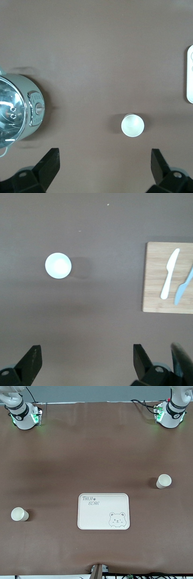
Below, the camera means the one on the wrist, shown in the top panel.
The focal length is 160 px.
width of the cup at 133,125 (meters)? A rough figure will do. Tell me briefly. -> To fit around the cup at 133,125, the fingers should spread 0.08 m.
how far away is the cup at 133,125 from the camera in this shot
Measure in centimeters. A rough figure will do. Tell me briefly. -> The cup at 133,125 has a depth from the camera of 56 cm.
